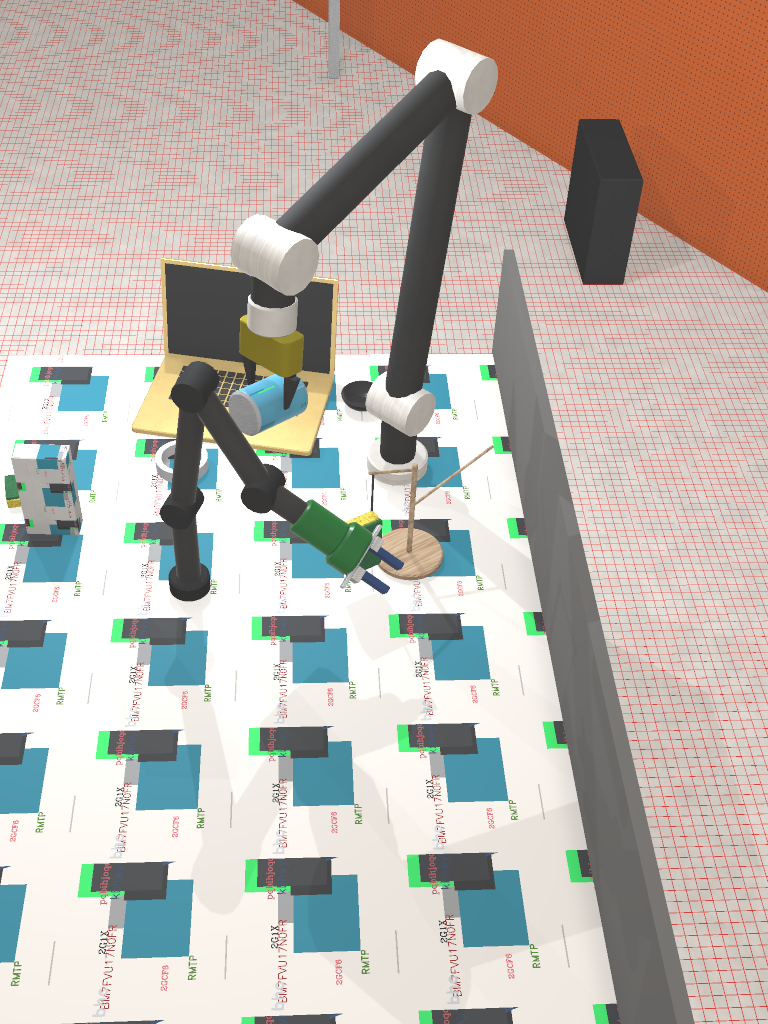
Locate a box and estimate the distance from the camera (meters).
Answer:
(47,489), 2.217 meters

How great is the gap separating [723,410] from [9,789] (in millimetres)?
2485

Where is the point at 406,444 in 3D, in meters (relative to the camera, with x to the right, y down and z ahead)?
(0.042, -0.125, 2.381)

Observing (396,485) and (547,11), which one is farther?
(547,11)

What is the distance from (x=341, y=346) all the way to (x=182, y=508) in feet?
6.274

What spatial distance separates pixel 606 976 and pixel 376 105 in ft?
13.070

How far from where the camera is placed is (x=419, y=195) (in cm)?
209.2

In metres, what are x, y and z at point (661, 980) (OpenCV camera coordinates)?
(0.322, 0.544, 1.488)

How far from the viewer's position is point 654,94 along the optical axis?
4227mm

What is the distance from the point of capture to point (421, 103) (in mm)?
1933

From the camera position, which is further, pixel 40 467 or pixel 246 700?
pixel 40 467

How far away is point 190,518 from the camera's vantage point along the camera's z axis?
6.731ft

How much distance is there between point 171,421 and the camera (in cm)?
251.3

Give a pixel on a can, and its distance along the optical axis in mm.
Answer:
(265, 405), 1972 mm

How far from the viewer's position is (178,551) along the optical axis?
83.66 inches

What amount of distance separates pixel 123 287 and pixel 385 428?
6.445 ft

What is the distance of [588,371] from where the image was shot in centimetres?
383.3

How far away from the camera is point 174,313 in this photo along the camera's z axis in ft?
8.539
